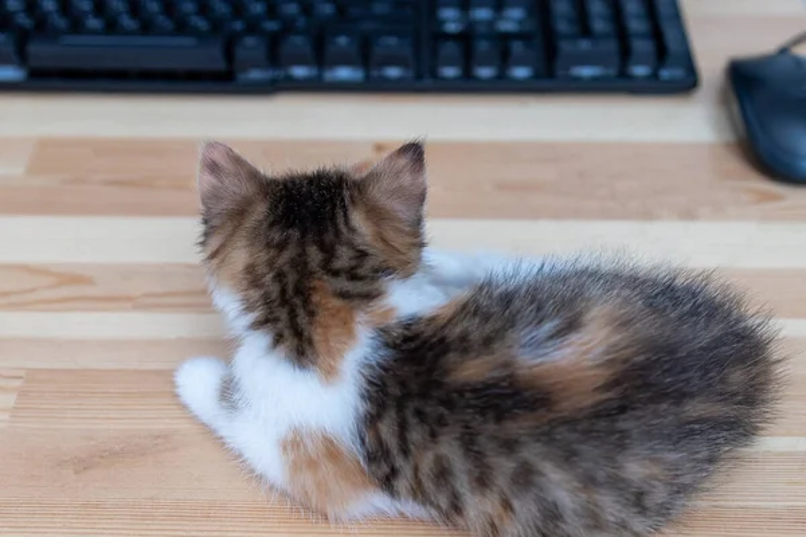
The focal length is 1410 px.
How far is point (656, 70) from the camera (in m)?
0.815
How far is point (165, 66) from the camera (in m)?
0.819
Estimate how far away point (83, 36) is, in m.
0.815
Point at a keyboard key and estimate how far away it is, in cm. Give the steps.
Location: (126, 54)
Endpoints: (27, 51), (223, 54)
Size in pixels = sqrt((223 - 27)**2 + (54 - 51)**2) = 196 px
Physical size ~ 11.3 cm
Depth = focal length * physical size / size in pixels = 1410 * 11.3 / 196 = 81.3 cm
